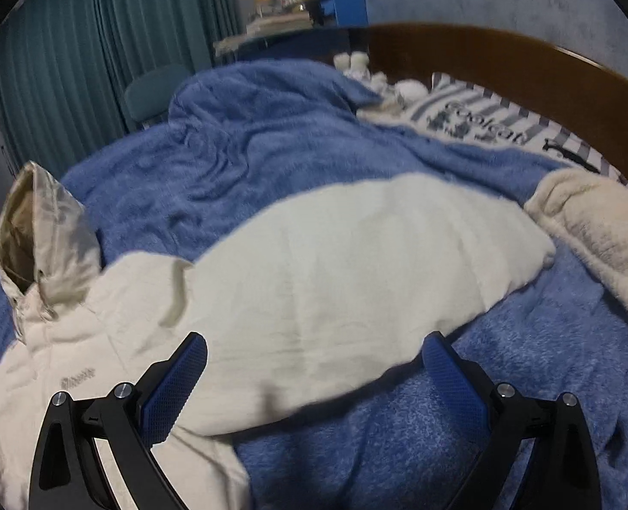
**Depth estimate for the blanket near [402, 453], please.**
roughly 127 mm

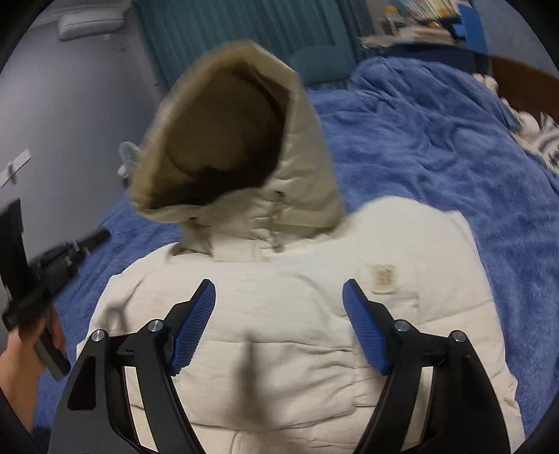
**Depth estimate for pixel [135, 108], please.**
roughly 1588 mm

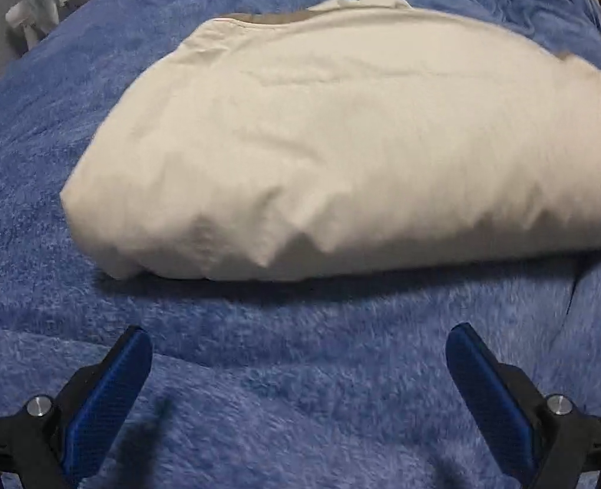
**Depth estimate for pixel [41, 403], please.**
roughly 63 mm

